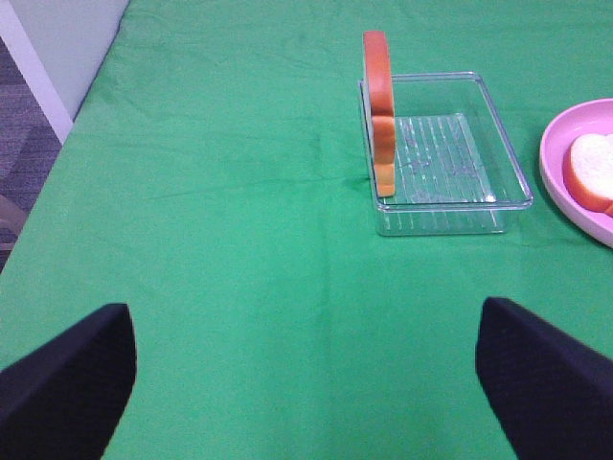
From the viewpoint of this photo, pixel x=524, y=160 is 19.7 inches away.
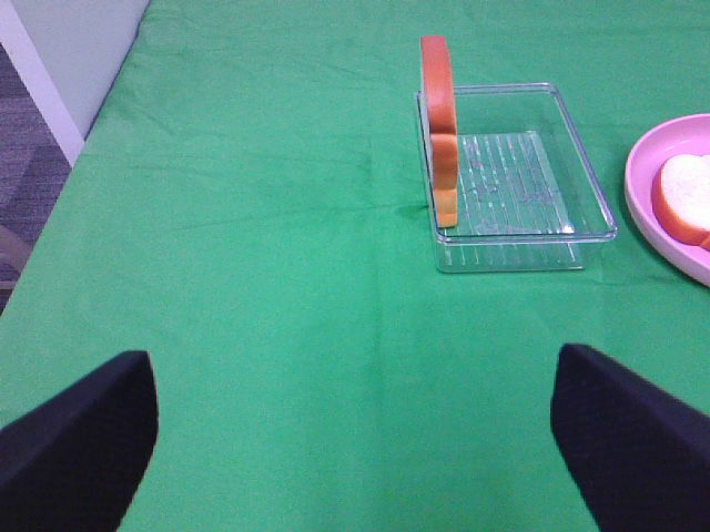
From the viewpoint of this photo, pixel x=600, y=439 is 4.0 inches away.
